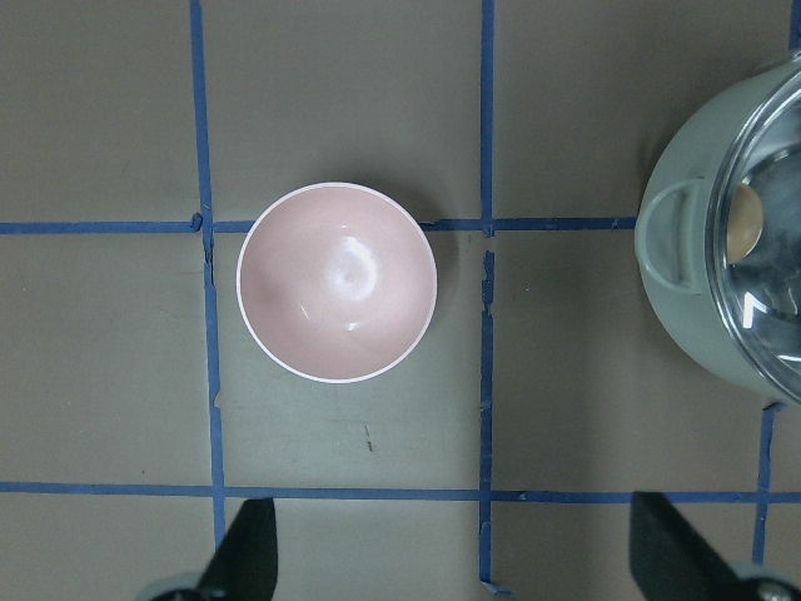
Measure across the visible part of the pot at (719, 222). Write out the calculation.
Physical span ≈ 19.4 cm
Edges: (717, 95), (717, 374)
Span in pixels = 374 − 95 = 279 px
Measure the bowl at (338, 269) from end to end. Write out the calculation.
Physical span ≈ 14.9 cm
Edges: (336, 183), (336, 382)
Span in pixels = 382 − 183 = 199 px
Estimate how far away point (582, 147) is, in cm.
47.5
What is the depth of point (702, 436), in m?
0.497
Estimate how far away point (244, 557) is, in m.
0.119
